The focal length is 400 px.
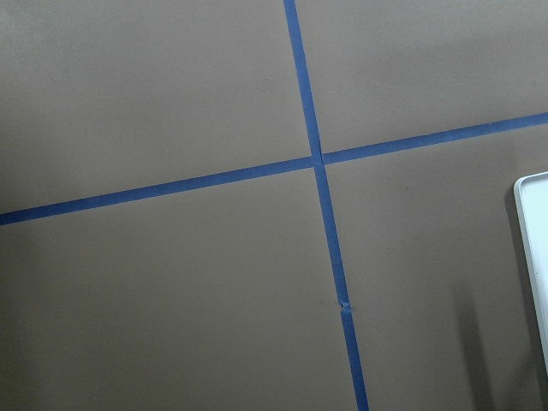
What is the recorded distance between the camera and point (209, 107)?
351 mm

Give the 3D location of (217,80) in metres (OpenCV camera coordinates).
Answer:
(-0.050, -0.111, 0.350)

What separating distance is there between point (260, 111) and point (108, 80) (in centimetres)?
13.6

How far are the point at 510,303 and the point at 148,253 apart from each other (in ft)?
1.087

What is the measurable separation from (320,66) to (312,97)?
2.8 centimetres

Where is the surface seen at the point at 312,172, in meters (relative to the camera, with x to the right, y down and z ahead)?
(0.034, -0.031, 0.355)

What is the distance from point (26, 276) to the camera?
35.2cm

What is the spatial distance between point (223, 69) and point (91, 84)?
116 millimetres

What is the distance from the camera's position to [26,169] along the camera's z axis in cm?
34.9

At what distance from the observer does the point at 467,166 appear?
14.07 inches

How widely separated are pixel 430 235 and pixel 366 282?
2.80 inches

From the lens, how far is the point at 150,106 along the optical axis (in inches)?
13.76

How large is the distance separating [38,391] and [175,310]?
143mm

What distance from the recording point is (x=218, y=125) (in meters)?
0.351

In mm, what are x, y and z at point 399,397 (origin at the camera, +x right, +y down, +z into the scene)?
(114, 174, 364)

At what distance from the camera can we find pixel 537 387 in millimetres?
367

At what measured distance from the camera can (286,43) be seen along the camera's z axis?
0.350 metres

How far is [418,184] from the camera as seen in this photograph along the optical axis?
1.172ft
